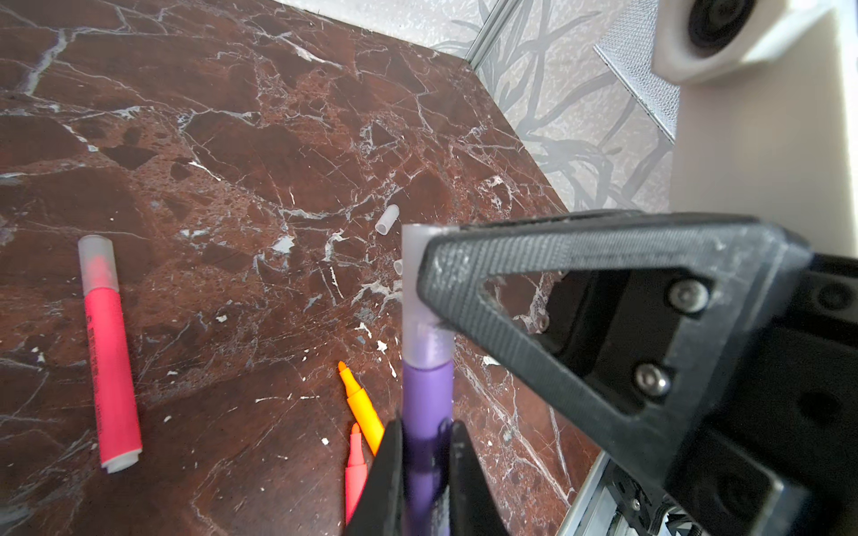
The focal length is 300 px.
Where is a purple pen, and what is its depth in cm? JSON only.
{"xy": [427, 341], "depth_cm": 7.6}
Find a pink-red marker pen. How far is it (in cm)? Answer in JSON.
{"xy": [120, 445], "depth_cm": 16.0}
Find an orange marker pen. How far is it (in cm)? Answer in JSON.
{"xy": [359, 399], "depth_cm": 23.3}
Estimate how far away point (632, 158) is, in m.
0.598
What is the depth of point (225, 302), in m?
0.227
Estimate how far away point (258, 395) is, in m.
0.212
